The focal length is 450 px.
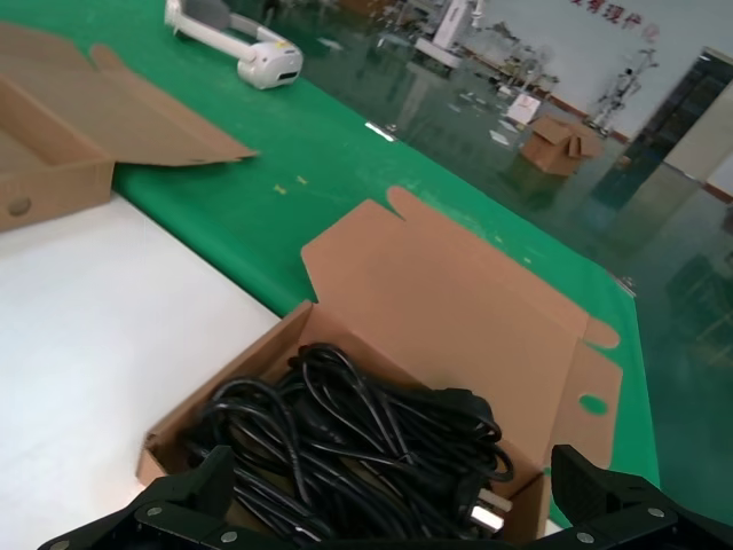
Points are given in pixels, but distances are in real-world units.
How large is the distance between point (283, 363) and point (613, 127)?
7007 mm

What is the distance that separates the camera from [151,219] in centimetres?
46.7

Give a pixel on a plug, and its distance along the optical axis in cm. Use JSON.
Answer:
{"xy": [487, 511], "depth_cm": 27.7}

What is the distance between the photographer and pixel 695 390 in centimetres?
223.5

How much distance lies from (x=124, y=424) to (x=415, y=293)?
0.271 m

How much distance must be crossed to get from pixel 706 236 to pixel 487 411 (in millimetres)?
5163

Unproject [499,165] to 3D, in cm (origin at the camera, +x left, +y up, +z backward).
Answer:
(-104.3, 88.4, -355.7)

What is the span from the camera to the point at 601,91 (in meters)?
6.125

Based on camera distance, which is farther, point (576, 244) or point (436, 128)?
point (436, 128)

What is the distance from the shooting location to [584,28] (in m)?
6.022

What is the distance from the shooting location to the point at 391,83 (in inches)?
164.29

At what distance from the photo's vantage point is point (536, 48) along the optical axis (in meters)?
6.250

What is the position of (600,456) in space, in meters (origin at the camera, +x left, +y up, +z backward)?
(-0.191, -0.148, -0.366)

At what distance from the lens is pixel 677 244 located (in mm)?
3849

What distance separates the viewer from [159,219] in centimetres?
46.3

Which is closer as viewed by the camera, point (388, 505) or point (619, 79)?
point (388, 505)

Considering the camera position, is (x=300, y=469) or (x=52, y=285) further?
(x=52, y=285)

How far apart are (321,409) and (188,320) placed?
0.489 feet
